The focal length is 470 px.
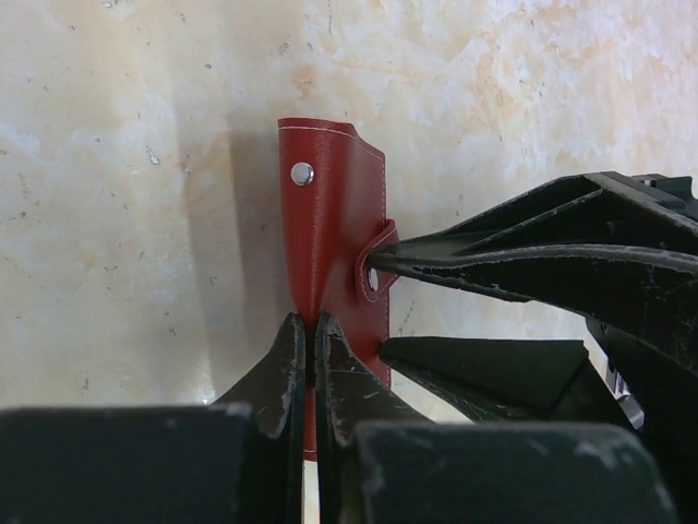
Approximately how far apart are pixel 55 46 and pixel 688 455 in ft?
0.67

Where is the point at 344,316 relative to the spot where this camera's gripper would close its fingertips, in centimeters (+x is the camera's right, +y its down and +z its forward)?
(1.0, -0.1, 1.0)

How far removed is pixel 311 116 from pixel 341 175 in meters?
0.06

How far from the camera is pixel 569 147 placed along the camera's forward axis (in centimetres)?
32.2

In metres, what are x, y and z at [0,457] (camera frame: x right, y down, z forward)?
(-0.023, 0.013, 0.029)

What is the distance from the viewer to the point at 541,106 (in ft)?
0.99

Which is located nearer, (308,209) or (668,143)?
(308,209)

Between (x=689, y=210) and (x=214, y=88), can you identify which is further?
(x=214, y=88)

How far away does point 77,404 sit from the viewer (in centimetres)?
13.7

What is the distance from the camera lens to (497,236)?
157 millimetres

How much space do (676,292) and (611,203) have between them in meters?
0.05

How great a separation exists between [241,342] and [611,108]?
1.089 feet

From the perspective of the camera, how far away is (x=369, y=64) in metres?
0.21

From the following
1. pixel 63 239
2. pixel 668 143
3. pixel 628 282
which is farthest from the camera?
pixel 668 143

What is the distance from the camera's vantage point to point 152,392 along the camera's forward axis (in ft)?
0.49

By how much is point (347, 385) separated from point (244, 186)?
0.11 m

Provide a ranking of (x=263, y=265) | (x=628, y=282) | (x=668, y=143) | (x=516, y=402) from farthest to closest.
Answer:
(x=668, y=143) → (x=263, y=265) → (x=516, y=402) → (x=628, y=282)

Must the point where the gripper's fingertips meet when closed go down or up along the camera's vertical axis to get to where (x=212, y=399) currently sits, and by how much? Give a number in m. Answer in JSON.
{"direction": "down", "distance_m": 0.029}

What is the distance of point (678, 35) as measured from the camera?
44.7cm

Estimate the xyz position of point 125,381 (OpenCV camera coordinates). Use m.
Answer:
(-0.072, 0.038, 0.146)

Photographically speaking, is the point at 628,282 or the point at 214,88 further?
the point at 214,88

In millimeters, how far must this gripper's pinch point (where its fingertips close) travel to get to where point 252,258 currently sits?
41

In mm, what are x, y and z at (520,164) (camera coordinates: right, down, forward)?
(100, -58, 286)

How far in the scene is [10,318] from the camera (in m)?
0.13

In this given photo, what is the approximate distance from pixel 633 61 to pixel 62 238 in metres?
0.42

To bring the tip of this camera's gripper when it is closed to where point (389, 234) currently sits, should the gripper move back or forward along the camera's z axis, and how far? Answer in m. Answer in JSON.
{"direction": "forward", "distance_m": 0.042}

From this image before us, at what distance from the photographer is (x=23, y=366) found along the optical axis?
0.13 meters
